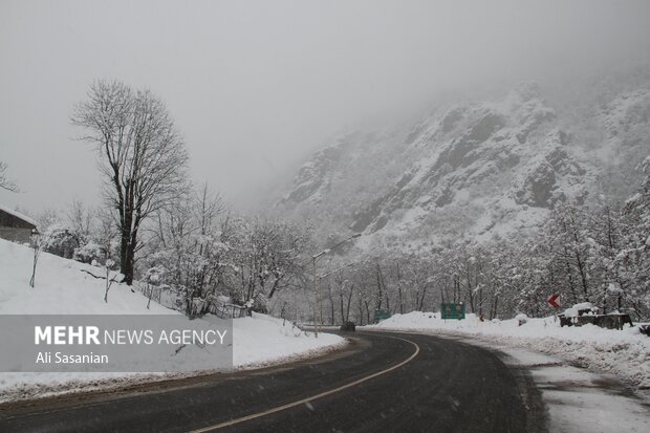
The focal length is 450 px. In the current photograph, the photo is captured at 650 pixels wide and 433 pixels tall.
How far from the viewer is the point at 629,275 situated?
37656 millimetres

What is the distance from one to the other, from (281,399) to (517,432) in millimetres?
4910

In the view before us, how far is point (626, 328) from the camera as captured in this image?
1792 centimetres

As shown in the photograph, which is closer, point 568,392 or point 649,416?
point 649,416

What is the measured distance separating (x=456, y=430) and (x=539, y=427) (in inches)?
54.0

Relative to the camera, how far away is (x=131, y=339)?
18.1 m

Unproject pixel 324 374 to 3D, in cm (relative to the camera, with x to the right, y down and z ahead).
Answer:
(-2, 503, 1439)

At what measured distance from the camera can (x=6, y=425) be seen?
7.91 metres

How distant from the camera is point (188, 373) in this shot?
15.7 m

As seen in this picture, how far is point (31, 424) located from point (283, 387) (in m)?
5.66

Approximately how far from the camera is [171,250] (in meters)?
25.5

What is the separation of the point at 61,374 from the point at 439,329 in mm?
42080

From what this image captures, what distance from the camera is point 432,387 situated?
37.6 ft

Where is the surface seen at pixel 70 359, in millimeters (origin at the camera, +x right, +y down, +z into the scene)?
(-8332, 4673, 14836)

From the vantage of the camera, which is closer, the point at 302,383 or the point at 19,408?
the point at 19,408

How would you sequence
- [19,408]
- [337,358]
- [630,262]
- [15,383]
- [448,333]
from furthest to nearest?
[448,333] > [630,262] > [337,358] > [15,383] > [19,408]

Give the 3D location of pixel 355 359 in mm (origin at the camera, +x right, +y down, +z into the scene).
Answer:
(1354, 6240, 19812)

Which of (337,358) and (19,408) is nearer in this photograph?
(19,408)

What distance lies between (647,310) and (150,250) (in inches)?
1735

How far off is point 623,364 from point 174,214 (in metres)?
25.0

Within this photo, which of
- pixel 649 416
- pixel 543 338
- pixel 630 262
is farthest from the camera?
pixel 630 262

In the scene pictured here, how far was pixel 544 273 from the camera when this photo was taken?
165 ft

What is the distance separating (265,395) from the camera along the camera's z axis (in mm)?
10477
